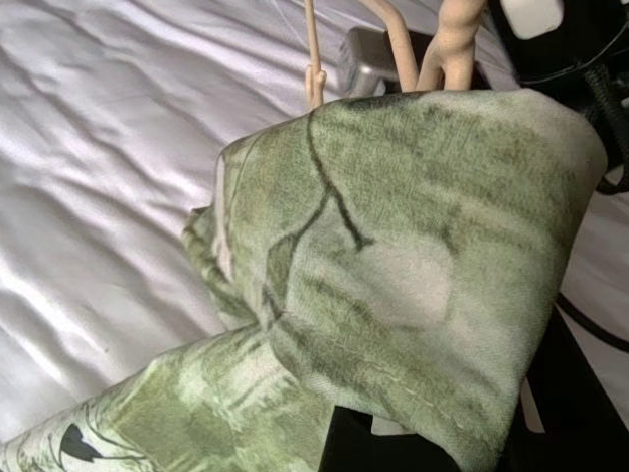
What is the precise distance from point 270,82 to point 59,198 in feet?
0.700

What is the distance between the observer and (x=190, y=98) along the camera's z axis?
1.813 feet

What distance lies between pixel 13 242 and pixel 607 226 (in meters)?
0.464

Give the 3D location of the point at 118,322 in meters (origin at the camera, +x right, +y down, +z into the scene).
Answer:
(-0.123, 0.055, 0.425)

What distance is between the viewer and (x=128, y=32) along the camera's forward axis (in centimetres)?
57.4

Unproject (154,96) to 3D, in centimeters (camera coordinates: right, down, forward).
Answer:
(-12.7, -11.2, 54.3)

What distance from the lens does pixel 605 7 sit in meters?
0.271

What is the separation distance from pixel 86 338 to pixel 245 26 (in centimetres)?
33.6

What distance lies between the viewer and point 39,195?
0.462 metres

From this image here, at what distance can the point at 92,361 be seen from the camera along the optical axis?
1.327ft

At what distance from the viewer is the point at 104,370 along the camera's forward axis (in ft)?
1.319

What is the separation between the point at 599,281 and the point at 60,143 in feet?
1.417

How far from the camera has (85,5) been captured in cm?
57.8

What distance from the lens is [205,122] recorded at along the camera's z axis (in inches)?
21.27

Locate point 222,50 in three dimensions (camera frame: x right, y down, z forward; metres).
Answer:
(-0.079, -0.163, 0.593)

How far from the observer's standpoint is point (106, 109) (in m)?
0.520

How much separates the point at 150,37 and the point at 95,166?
0.150m
